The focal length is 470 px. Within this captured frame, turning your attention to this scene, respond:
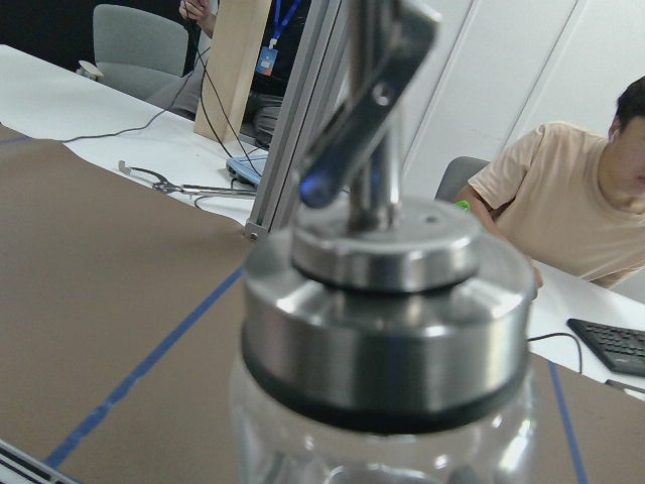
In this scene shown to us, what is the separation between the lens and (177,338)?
0.423m

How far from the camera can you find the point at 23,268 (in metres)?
0.440

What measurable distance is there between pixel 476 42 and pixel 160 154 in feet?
5.611

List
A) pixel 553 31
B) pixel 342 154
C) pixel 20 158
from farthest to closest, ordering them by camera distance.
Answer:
pixel 553 31
pixel 20 158
pixel 342 154

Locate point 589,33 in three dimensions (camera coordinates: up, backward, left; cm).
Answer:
(91.1, -204.7, -116.9)

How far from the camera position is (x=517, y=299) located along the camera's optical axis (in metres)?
0.225

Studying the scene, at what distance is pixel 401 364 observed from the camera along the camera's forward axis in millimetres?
162

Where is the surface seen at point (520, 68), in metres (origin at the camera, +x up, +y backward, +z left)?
(0.800, -2.162, -0.913)

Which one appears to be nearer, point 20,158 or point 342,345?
point 342,345

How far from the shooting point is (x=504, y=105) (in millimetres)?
2234

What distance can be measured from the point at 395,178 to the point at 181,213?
0.500m

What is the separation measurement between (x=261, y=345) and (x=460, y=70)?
2316mm

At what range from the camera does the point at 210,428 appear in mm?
352

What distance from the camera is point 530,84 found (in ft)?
7.136

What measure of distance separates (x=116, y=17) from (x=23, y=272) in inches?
79.45

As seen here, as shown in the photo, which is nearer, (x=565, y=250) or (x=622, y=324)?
(x=622, y=324)

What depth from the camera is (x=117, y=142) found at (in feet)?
3.423

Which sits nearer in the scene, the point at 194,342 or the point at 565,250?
the point at 194,342

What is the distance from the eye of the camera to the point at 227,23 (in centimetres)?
116.3

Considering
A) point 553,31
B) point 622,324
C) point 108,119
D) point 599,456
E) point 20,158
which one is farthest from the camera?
point 553,31

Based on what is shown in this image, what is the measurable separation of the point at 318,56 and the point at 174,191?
1.565 ft

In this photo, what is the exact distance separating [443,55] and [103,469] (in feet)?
7.540

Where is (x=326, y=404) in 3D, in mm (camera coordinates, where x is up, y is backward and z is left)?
(-59, -167, -1)
